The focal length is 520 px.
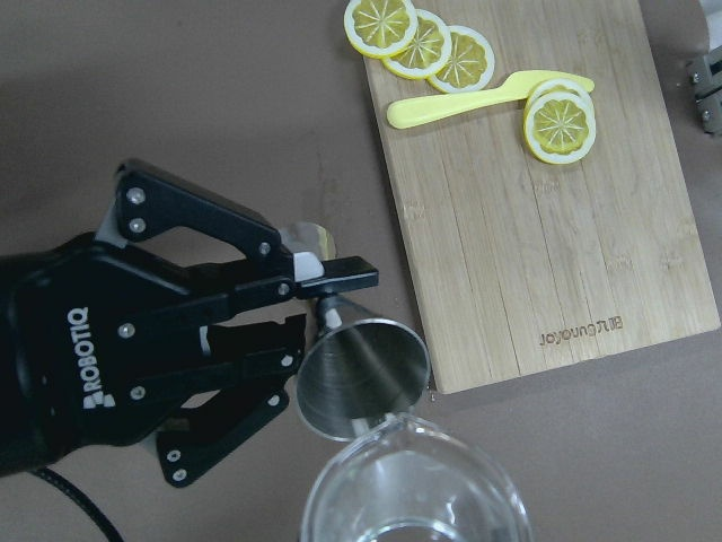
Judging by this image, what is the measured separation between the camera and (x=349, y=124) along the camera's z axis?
423mm

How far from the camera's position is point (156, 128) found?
1.337 ft

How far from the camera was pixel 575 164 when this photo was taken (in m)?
0.42

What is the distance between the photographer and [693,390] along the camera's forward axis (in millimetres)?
433

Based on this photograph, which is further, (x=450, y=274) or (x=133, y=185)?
(x=450, y=274)

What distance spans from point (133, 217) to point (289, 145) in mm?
262

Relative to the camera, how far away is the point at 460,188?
410 millimetres

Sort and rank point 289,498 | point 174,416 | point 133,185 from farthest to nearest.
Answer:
1. point 289,498
2. point 174,416
3. point 133,185

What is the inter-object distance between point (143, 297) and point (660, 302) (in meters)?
0.40

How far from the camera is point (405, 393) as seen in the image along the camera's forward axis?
0.19 m

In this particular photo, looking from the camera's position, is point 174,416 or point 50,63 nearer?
point 174,416

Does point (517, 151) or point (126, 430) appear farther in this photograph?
point (517, 151)

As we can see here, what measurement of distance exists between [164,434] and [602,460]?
0.36 metres

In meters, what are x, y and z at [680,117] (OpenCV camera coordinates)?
(0.271, -0.129, 0.442)

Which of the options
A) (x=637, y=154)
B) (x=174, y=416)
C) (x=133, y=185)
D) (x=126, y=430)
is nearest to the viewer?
(x=133, y=185)

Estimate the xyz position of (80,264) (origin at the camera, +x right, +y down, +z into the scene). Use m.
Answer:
(-0.091, -0.001, 0.169)

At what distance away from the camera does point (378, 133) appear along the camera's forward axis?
42.5cm

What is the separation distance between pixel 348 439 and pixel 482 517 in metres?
0.06

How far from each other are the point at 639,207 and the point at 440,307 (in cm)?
18.3

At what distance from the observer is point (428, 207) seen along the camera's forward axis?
1.333ft

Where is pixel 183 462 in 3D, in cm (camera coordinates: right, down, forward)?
(-7.1, 7.7, 20.8)

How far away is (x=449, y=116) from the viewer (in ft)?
1.35

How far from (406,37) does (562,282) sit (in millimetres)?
226
